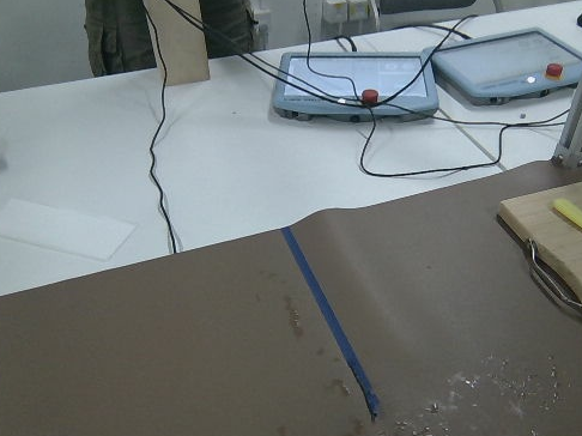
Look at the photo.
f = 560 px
(1) What's the distance to the spot at pixel [328, 171] from the camera position (millimeters)? Just the number.
Solution: 887
(2) How far is the spot at pixel [114, 65] away from the spot at pixel [18, 297] (millimeters)? Just the number.
Solution: 1010
(3) Of the spot at pixel [18, 297] and the spot at pixel [198, 98], which lies nearer to the camera?
Solution: spot at pixel [18, 297]
(4) Distance of the spot at pixel [516, 19] from camera < 550 millimetres? Answer yes or no.
Solution: No
(5) Which sits closer to the camera, the spot at pixel [114, 65] or the spot at pixel [449, 140], in this frame?
Solution: spot at pixel [449, 140]
(6) In this picture, how far from the camera is the spot at pixel [187, 2] (millimeters)? Just the number.
Solution: 1052
